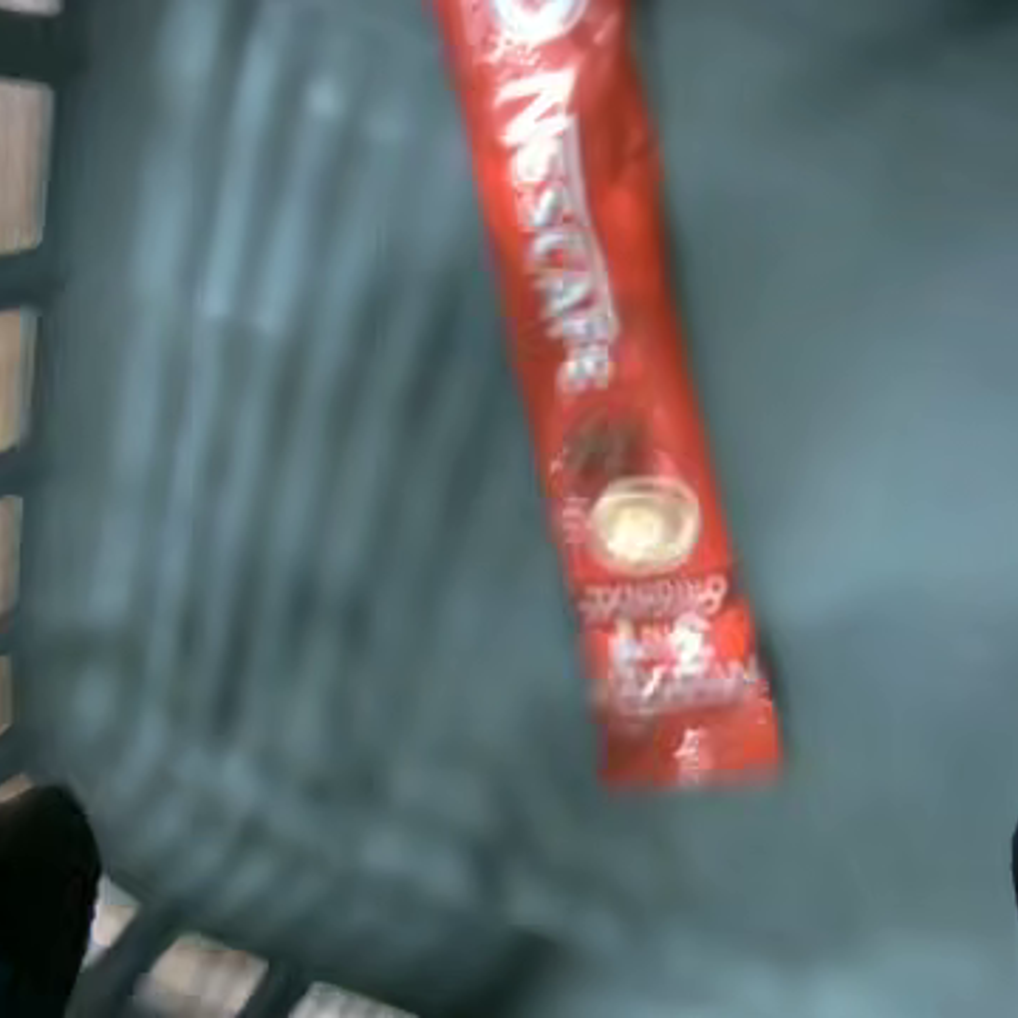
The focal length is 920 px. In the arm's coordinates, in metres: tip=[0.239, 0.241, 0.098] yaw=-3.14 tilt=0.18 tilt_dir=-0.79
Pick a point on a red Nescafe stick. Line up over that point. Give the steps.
Red Nescafe stick: pixel (620, 425)
Spot straight below the gripper: (611, 567)
Gap right in the picture ~ 0.001 m
Gap up in the picture ~ 0.026 m
Picture right, in the arm's axes = (cos(yaw), sin(yaw)) = (cos(-3.14), sin(-3.14)) = (-1.000, -0.002)
Picture up, in the arm's axes = (-sin(yaw), cos(yaw)) = (0.002, -1.000)
Move = gap right * picture right + gap up * picture up = 0.001 * (-1.000, -0.002) + 0.026 * (0.002, -1.000) = (-0.001, -0.026) m
New position = tip + move = (0.239, 0.241) + (-0.001, -0.026) = (0.238, 0.215) m
Length of the move = sqrt((-0.001)**2 + (-0.026)**2) = 0.026 m
Lined up already (within 0.02 m)? 0.026 >= 0.02, so no
